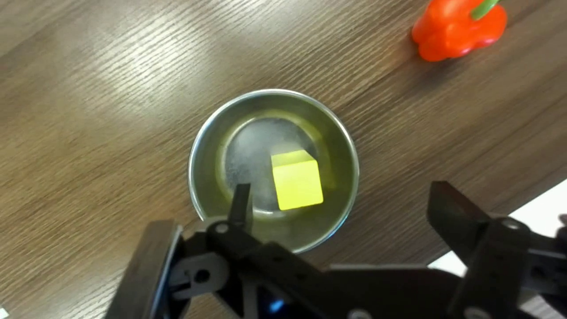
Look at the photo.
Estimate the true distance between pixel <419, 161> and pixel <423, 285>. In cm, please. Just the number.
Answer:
21.0
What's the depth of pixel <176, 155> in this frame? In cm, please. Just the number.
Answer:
27.2
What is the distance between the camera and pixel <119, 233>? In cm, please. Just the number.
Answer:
28.0
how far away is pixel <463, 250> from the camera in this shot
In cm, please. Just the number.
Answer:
13.3
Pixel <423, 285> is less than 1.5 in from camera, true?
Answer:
No
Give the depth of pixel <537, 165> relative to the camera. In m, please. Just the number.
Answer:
0.287
